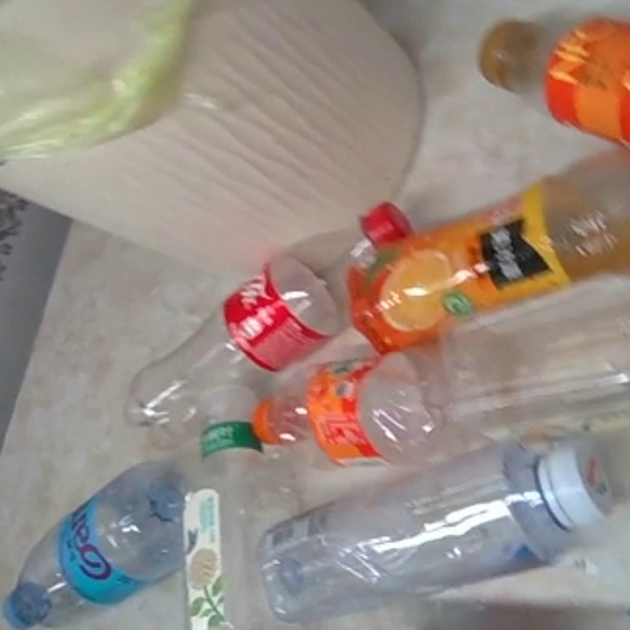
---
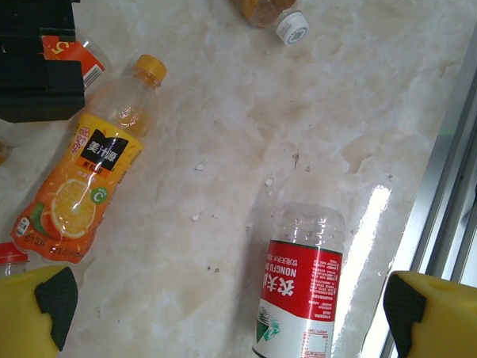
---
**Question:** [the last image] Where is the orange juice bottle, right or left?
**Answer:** left

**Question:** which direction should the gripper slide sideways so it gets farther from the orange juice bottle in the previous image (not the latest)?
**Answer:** left

